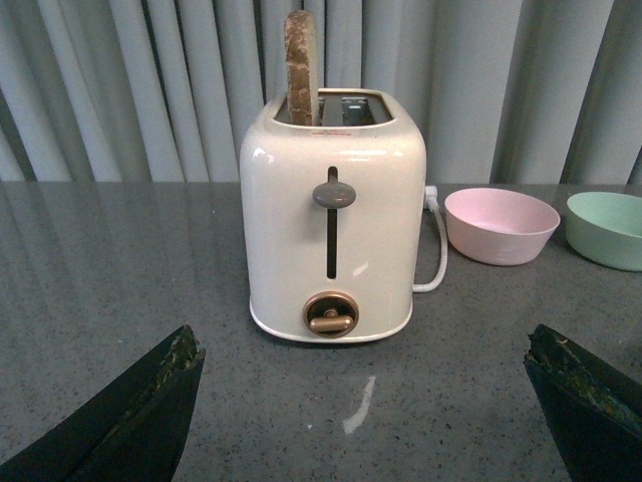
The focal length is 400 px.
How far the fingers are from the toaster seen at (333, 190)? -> My estimate: 127 mm.
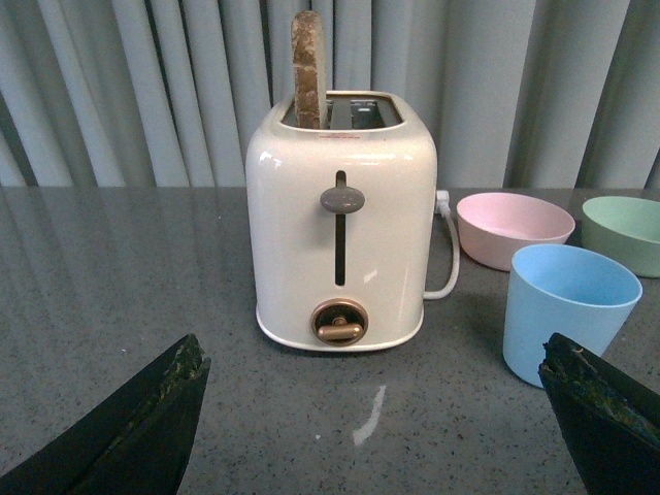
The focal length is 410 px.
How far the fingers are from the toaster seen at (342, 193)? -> My estimate: 130 mm.
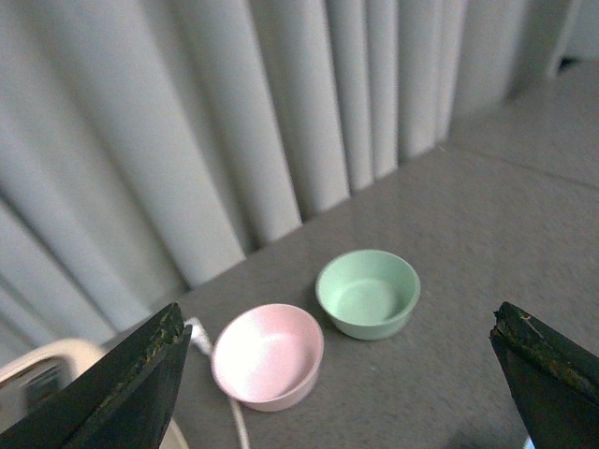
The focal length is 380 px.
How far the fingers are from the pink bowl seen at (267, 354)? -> My estimate: 364 mm.
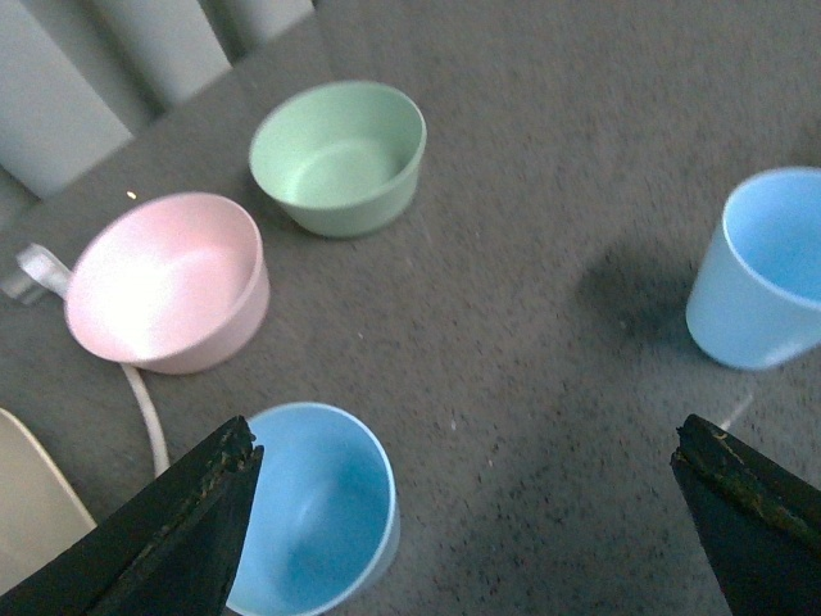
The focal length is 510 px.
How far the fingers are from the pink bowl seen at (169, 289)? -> My estimate: 302 mm.
